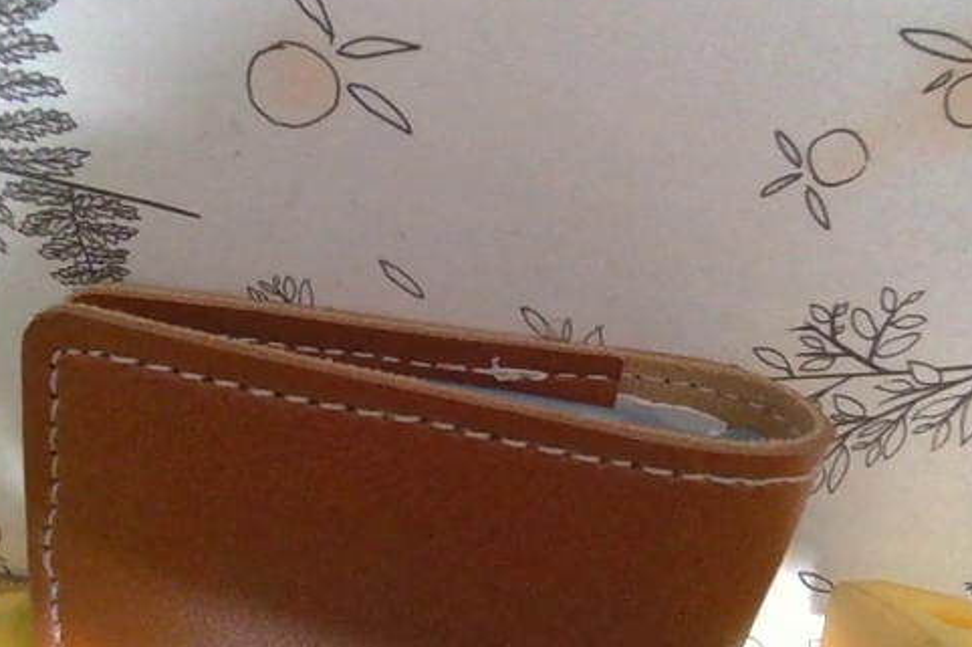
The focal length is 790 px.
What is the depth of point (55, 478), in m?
0.074
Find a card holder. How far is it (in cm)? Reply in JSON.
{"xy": [410, 549], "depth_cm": 7.1}
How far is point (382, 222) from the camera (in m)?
0.078
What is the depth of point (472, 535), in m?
0.070
